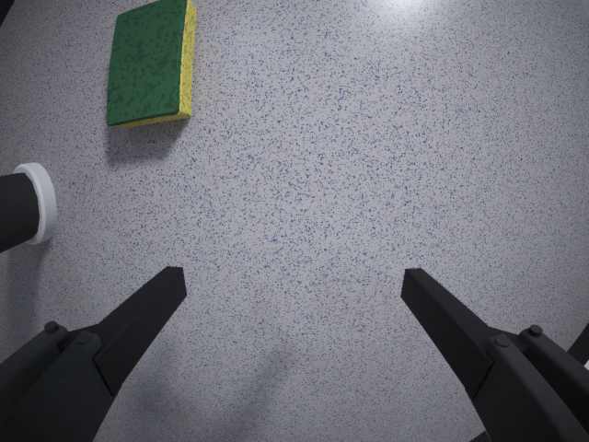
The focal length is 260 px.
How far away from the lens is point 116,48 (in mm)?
129

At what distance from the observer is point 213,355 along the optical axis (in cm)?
22.5

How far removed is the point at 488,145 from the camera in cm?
17.2

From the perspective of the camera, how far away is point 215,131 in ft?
0.570

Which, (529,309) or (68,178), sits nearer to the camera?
(68,178)

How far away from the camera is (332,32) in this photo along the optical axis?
154 mm

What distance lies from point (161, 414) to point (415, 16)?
1.781ft

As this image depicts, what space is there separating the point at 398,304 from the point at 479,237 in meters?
0.097

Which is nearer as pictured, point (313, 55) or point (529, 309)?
point (313, 55)

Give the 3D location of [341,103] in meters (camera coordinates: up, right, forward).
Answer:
(0.083, 0.034, 0.168)

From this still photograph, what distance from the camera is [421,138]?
0.173 meters

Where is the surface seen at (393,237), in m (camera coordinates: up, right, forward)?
(-0.013, 0.078, 0.193)

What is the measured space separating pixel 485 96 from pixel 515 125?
0.150ft

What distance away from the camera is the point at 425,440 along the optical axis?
0.284 meters

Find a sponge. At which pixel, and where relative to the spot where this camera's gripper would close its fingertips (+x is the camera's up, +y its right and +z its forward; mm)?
(152, 64), offset (133, -96, 32)

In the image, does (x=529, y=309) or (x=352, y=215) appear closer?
(x=352, y=215)

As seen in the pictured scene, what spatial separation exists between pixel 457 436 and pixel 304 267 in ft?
1.567

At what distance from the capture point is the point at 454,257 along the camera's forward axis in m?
0.198
